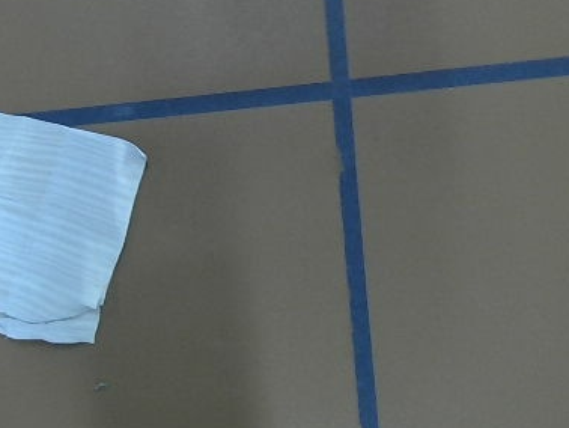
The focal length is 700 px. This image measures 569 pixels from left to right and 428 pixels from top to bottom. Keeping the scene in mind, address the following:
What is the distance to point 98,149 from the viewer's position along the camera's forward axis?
1.255 feet

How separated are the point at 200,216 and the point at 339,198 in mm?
76

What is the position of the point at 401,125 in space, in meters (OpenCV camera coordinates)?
(0.062, -0.047, 0.380)

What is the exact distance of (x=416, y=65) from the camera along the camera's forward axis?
382 mm

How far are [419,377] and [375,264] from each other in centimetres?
6.4

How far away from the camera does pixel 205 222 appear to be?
0.381 metres

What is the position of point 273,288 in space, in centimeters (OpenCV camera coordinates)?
(-0.6, 4.1, 37.8)

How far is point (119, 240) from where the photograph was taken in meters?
0.379

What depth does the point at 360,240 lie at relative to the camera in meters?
0.378

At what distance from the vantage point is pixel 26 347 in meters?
0.381

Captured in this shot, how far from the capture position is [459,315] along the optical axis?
14.71 inches

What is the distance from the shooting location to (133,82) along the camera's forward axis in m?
0.387

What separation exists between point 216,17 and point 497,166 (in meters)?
0.172

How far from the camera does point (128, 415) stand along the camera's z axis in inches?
14.82

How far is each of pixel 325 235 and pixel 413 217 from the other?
0.155 feet

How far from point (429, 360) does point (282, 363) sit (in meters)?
0.078

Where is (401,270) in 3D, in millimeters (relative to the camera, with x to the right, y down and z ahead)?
(62, 30, 376)

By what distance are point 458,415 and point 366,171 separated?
5.44 inches
